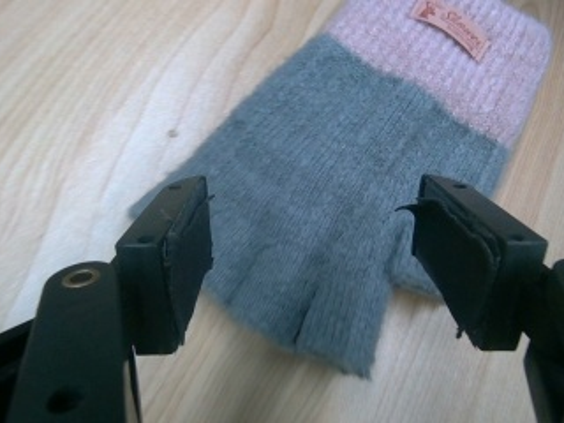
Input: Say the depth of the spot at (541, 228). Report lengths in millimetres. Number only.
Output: 160
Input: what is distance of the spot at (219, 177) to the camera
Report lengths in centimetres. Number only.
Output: 14.8
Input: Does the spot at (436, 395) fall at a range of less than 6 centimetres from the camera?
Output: No.
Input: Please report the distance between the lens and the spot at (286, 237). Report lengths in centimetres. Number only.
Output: 14.2
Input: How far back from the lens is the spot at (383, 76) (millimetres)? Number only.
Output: 172
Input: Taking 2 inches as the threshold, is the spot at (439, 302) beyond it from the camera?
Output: Yes.
